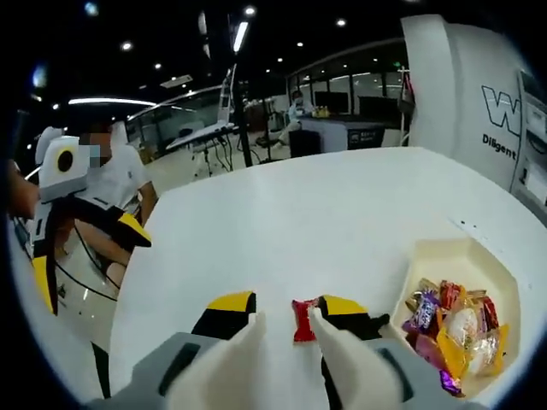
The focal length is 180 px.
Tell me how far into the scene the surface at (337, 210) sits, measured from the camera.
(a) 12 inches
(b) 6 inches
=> a
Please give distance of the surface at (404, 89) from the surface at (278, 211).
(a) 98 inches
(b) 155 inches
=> a
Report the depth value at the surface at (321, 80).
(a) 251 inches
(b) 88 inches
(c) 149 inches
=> c
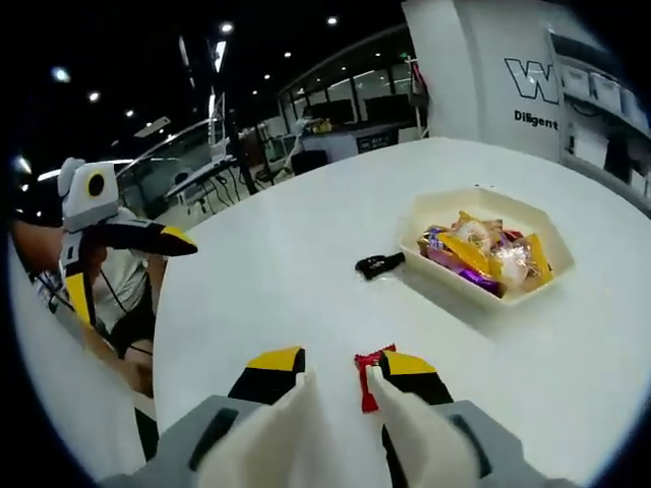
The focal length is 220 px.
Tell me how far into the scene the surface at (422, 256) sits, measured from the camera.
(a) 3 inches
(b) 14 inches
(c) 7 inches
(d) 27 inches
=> c
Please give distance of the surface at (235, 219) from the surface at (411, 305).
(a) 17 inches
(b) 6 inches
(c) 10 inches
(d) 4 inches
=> a
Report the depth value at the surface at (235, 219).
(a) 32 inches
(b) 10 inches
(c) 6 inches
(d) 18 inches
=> d
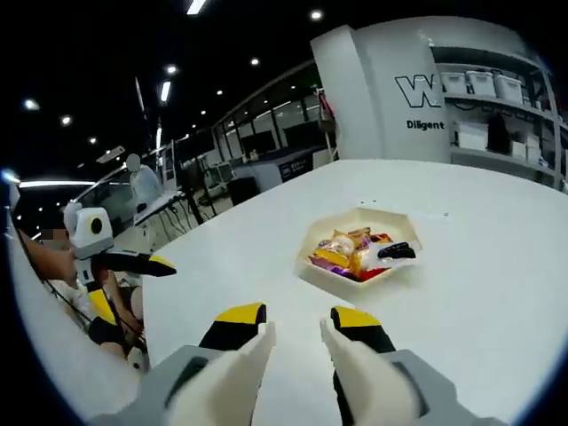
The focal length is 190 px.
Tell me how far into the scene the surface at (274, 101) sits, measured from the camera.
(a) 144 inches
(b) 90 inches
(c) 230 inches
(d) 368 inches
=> a
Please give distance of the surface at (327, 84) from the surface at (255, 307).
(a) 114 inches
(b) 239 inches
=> a
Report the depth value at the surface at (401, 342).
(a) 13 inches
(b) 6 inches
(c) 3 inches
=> b
